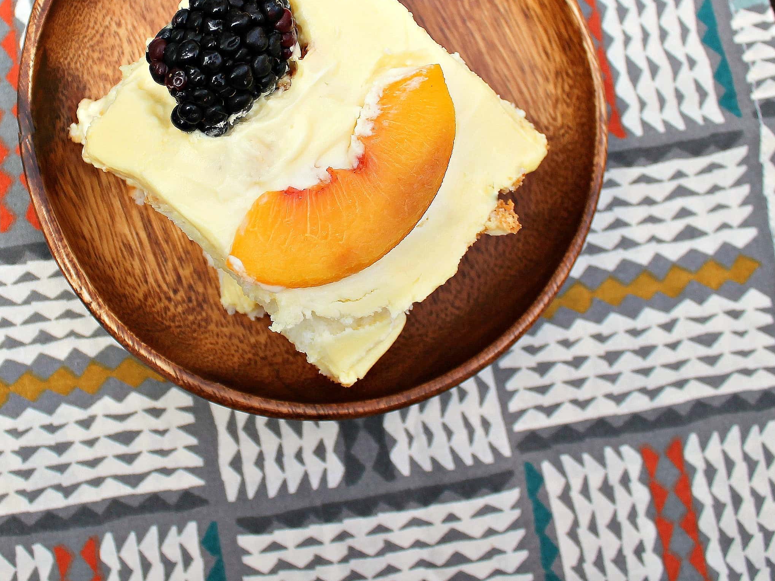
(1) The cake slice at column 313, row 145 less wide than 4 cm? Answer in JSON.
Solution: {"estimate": false}
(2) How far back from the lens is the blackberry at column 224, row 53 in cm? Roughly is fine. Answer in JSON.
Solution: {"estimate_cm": 19}
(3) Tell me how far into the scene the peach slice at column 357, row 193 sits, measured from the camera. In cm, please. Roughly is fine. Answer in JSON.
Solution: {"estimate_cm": 19}
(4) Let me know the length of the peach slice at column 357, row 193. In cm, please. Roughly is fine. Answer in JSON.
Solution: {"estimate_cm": 5}
